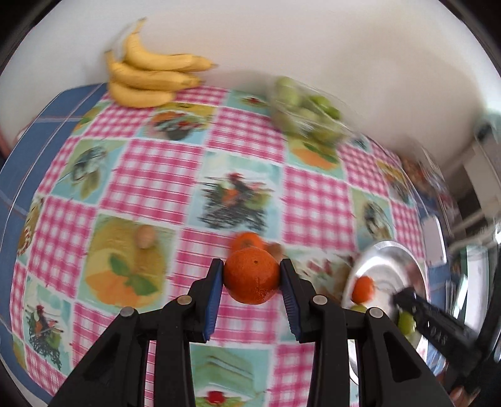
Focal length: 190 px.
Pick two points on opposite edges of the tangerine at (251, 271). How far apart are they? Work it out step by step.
Physical size ≈ 3.6 cm
Edge pixels: (251, 246), (251, 304)
Size in the image = 304 − 246 = 58 px
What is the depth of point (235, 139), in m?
0.290
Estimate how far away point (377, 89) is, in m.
0.303
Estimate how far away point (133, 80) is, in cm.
24.0
